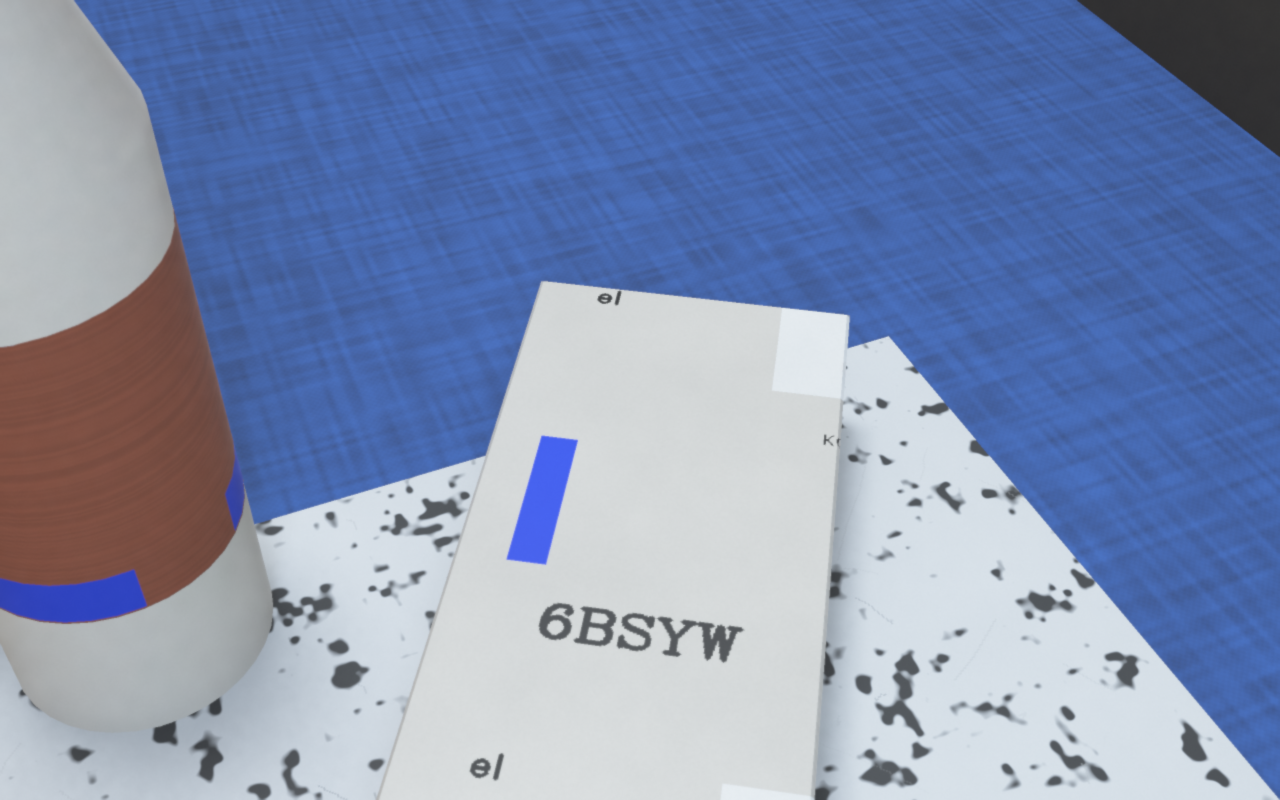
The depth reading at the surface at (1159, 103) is 51.7 cm.
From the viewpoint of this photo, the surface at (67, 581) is 28.4 cm away.
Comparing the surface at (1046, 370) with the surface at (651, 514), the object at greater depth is the surface at (1046, 370).
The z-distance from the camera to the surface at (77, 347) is 24.9 cm.
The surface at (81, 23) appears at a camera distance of 23.9 cm.
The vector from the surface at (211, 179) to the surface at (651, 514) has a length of 23.2 cm.
